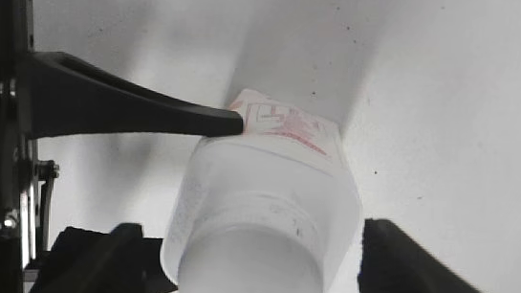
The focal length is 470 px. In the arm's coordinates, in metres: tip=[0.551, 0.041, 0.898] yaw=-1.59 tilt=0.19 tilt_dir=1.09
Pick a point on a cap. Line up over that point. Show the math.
Cap: at (249, 283)
Spot straight below the gripper: (254, 256)
Offset right in the picture ≈ 0.000 m
Offset up in the picture ≈ -0.004 m
Picture right, in the arm's axes = (cos(yaw), sin(yaw)) = (cos(-1.59), sin(-1.59)) = (-0.019, -1.000)
Picture up, in the arm's axes = (-sin(yaw), cos(yaw)) = (1.000, -0.019)
Move = offset right × picture right + offset up × picture up = 0.000 × (-0.019, -1.000) + (-0.004) × (1.000, -0.019) = (-0.004, 0.000) m
Goal = tip + move = (0.551, 0.041) + (-0.004, 0.000) = (0.547, 0.041) m
Length of the move = √((-0.004)² + 0.000²) = 0.004 m
Lined up to begin with (within 0.02 m)? 0.004 < 0.02, so yes
